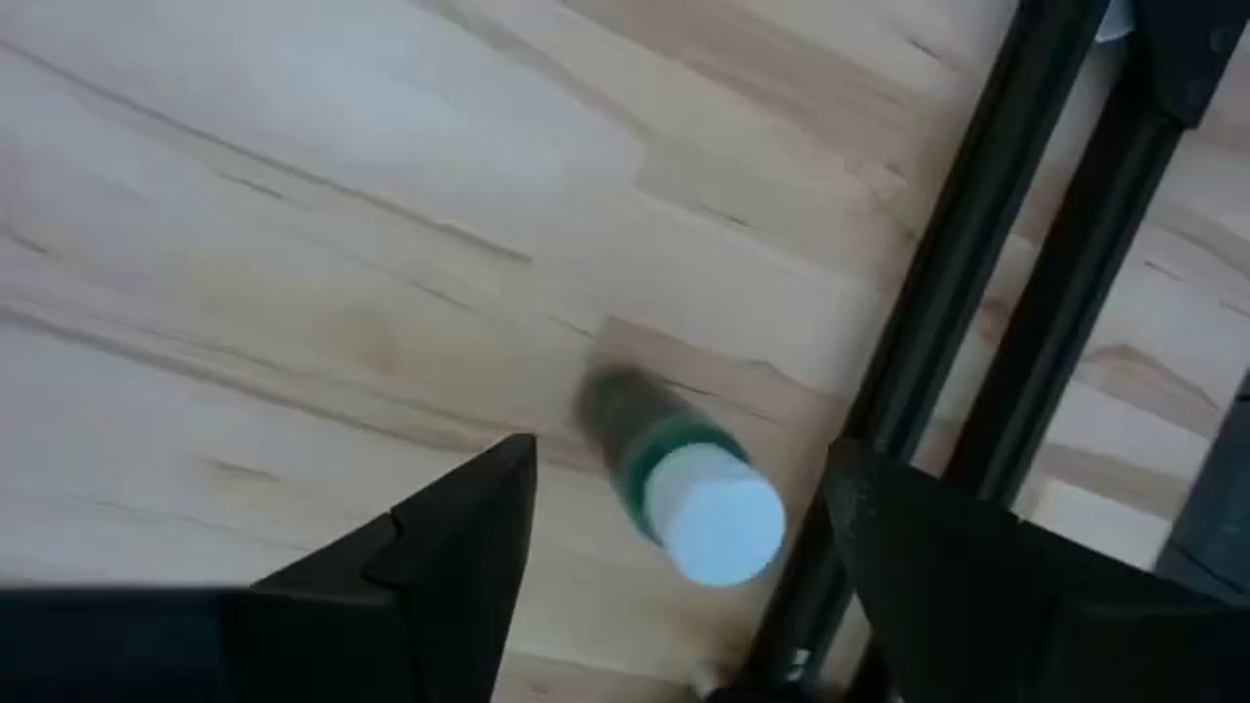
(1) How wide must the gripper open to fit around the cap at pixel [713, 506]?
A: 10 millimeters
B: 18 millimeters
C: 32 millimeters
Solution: C
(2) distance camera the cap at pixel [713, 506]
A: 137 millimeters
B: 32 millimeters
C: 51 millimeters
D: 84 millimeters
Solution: A
